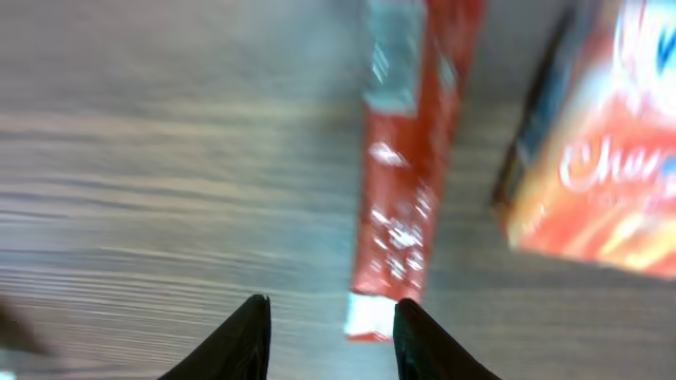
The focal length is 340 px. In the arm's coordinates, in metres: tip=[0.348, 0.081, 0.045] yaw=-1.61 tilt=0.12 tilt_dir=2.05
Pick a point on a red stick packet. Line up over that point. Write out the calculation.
Red stick packet: pixel (424, 30)
Going straight down, the gripper lands at: (349, 214)
Offset right in the picture: about 0.021 m
Offset up in the picture: about 0.069 m
Picture right, in the arm's axes = (cos(yaw), sin(yaw)) = (cos(-1.61), sin(-1.61)) = (-0.039, -0.999)
Picture up, in the arm's axes = (-sin(yaw), cos(yaw)) = (0.999, -0.039)
Move = offset right * picture right + offset up * picture up = 0.021 * (-0.039, -0.999) + 0.069 * (0.999, -0.039) = (0.068, -0.024) m
Target = tip + move = (0.348, 0.081) + (0.068, -0.024) = (0.416, 0.057) m
Distance to move = sqrt(0.068^2 + (-0.024)^2) = 0.072 m
Lined up to begin with (within 0.02 m)? 0.072 >= 0.02, so no
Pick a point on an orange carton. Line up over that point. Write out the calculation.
Orange carton: pixel (587, 189)
Going straight down, the gripper lands at: (349, 214)
Offset right in the picture: about 0.069 m
Offset up in the picture: about 0.031 m
Picture right, in the arm's axes = (cos(yaw), sin(yaw)) = (cos(-1.61), sin(-1.61)) = (-0.039, -0.999)
Picture up, in the arm's axes = (-sin(yaw), cos(yaw)) = (0.999, -0.039)
Move = offset right * picture right + offset up * picture up = 0.069 * (-0.039, -0.999) + 0.031 * (0.999, -0.039) = (0.028, -0.070) m
Target = tip + move = (0.348, 0.081) + (0.028, -0.070) = (0.376, 0.011) m
Distance to move = sqrt(0.028^2 + (-0.070)^2) = 0.075 m
Lined up to begin with (within 0.02 m)? 0.075 >= 0.02, so no
